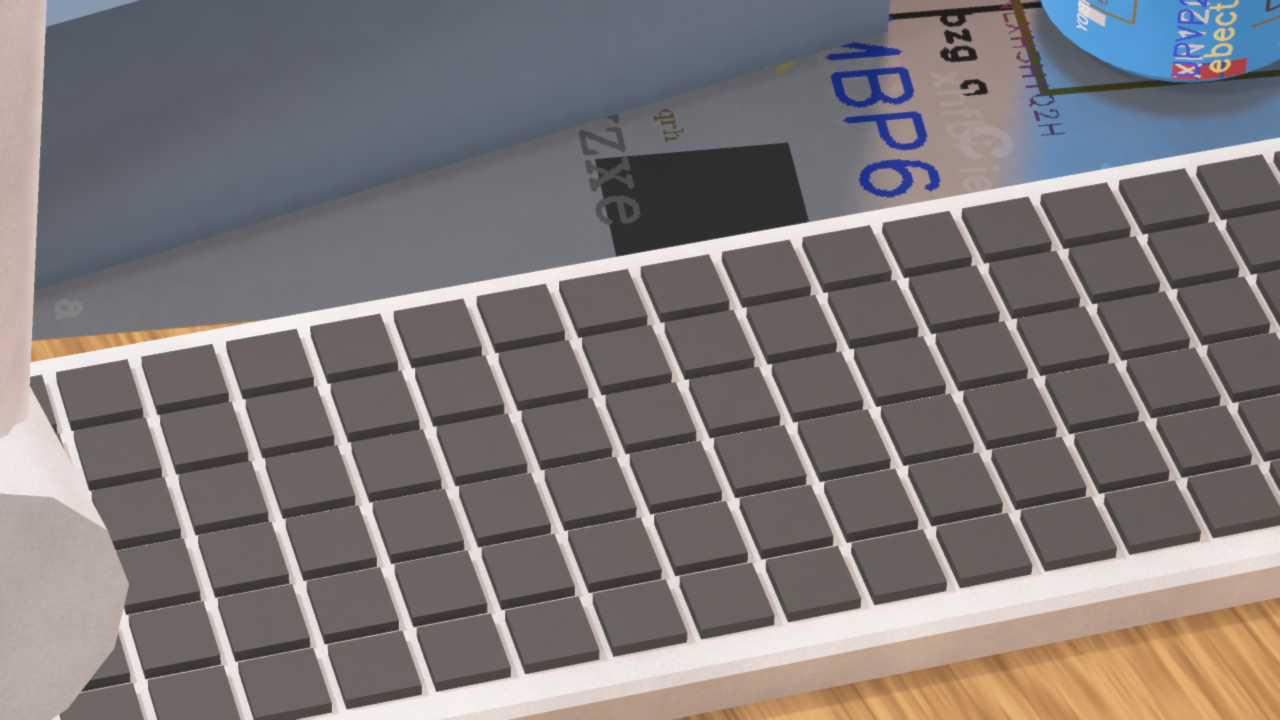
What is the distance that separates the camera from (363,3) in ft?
3.763

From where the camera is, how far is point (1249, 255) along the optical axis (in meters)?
1.150

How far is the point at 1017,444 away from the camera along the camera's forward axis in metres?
1.108

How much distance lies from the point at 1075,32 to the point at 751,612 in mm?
216

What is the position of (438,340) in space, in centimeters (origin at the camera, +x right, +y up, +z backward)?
(-4.4, 0.4, -112.4)

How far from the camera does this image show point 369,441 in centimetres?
110.0

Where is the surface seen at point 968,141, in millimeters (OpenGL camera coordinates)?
(77, 51, -1202)

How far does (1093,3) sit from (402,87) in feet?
0.549

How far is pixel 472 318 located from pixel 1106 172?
0.154 metres

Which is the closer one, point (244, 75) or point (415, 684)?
point (415, 684)

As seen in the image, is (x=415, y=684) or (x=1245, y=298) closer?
(x=415, y=684)

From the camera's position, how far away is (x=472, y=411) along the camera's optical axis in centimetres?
110.9

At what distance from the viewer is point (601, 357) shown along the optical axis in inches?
44.14

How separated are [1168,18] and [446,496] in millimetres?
227

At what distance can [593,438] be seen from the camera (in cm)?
110.3

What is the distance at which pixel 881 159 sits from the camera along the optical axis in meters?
1.197

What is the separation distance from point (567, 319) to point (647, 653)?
4.05 inches

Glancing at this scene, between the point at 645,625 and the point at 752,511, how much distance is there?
0.134 ft

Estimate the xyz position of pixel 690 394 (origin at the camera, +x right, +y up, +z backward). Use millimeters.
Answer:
(11, -8, -1117)

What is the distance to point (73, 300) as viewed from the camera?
1.156 meters
